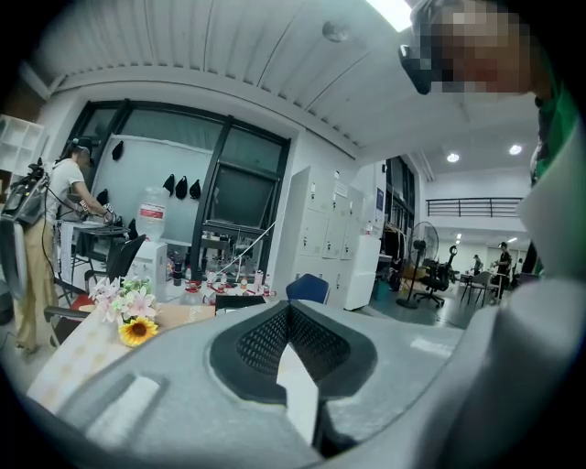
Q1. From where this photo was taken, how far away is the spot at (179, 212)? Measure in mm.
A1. I'd say 1408 mm.

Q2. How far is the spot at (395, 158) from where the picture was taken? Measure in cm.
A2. 384.6 cm or so.

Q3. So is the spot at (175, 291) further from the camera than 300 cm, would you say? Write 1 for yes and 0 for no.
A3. 0

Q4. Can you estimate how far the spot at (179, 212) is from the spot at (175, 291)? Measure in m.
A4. Straight line: 0.910 m.

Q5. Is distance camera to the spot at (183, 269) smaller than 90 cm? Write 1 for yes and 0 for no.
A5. 0

